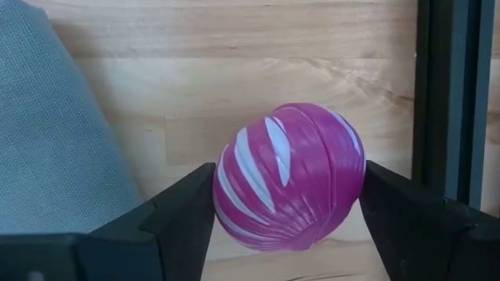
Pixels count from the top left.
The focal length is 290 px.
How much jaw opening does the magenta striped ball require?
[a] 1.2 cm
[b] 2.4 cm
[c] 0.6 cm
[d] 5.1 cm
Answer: [d] 5.1 cm
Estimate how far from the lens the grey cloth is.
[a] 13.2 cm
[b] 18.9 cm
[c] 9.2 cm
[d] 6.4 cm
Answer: [c] 9.2 cm
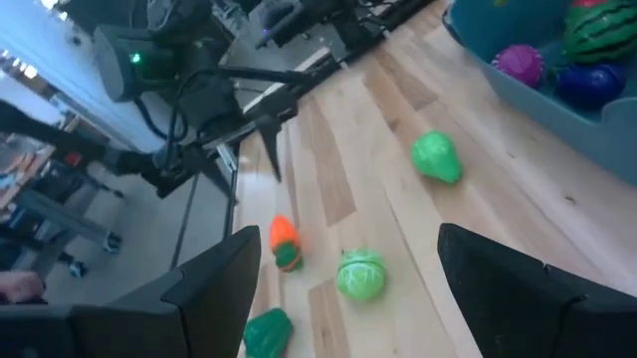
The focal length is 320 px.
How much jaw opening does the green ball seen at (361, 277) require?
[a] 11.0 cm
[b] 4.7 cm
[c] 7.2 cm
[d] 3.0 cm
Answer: [b] 4.7 cm
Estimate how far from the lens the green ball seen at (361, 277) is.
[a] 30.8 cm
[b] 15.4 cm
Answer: [a] 30.8 cm
